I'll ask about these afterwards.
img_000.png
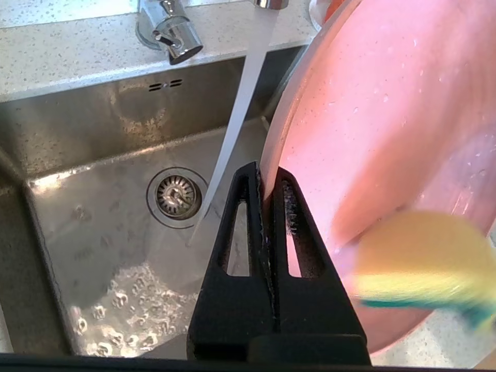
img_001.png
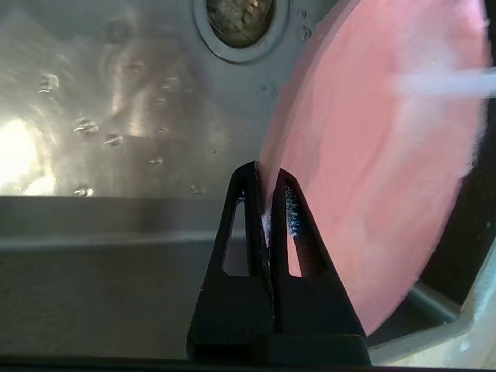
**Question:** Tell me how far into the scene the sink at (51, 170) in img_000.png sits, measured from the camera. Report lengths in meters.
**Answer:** 0.541

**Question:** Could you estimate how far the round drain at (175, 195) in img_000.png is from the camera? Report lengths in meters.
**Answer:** 0.621

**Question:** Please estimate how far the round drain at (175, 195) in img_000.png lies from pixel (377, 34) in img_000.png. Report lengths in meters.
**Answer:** 0.518

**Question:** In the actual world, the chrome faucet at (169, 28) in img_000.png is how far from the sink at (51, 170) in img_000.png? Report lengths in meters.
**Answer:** 0.326

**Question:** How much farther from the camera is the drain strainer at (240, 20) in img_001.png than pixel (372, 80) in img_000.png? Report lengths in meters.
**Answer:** 0.213

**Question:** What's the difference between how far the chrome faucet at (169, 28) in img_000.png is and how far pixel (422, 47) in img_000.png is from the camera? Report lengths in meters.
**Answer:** 0.222

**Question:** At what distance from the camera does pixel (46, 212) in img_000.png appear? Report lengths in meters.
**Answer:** 0.536

